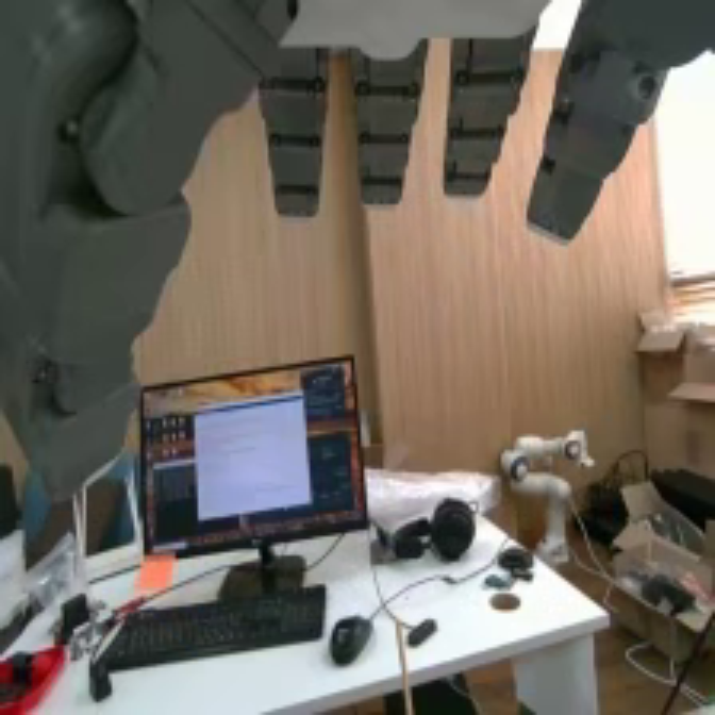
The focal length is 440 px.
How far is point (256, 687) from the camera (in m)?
0.72
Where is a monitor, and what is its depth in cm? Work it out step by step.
Pixel: (263, 458)
Endpoints: (142, 471), (358, 446)
Size in the image = √((358 − 142)² + (471 − 446)²) = 217 px
Actual size ≈ 52.0 cm
Depth = focal length × actual size / size in the image = 440 × 52.0 / 217 = 105.4 cm
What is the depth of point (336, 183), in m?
2.77
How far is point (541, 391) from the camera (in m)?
2.81
